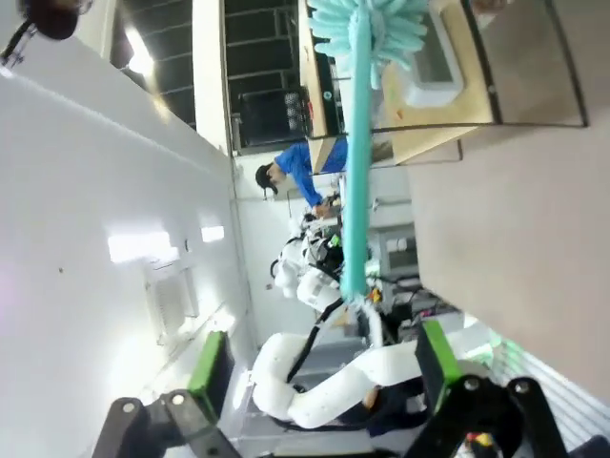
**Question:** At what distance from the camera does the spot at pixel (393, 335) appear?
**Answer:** 2.545 meters

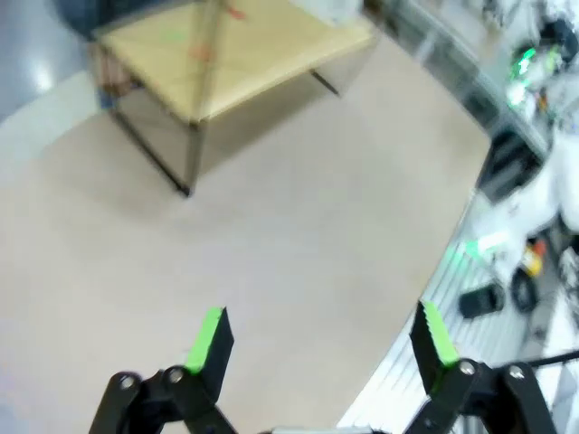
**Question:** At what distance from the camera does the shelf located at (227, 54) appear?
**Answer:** 0.362 meters

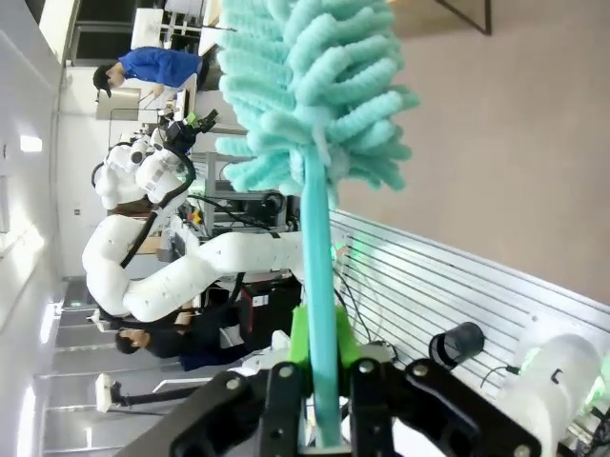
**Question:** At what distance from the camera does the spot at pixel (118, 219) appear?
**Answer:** 0.876 meters

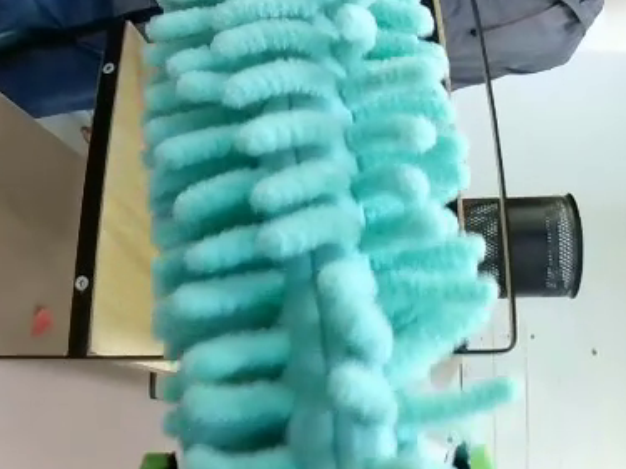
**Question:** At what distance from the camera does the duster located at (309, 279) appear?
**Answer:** 0.101 meters

